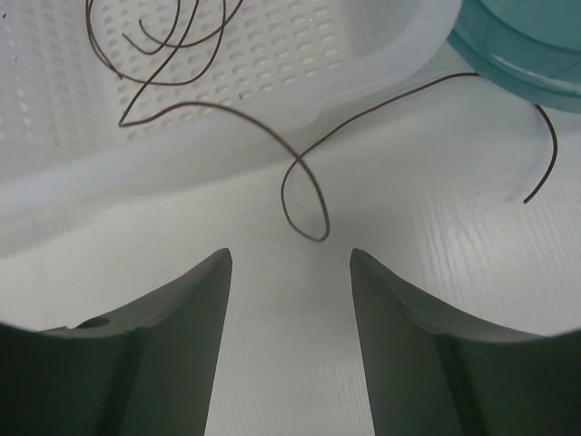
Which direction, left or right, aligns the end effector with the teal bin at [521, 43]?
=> Easy: right.
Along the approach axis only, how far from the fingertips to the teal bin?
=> 5.9 cm or so.
